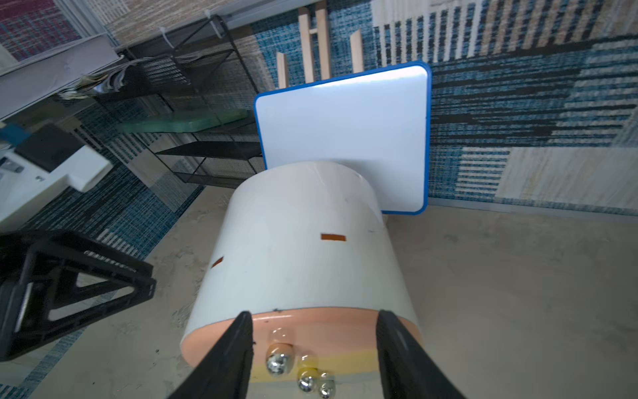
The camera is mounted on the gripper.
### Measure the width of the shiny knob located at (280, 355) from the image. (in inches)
Width-wise, the shiny knob located at (280, 355) comes in at 0.8 inches.

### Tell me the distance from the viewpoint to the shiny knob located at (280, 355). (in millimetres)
The shiny knob located at (280, 355) sits 171 millimetres from the camera.

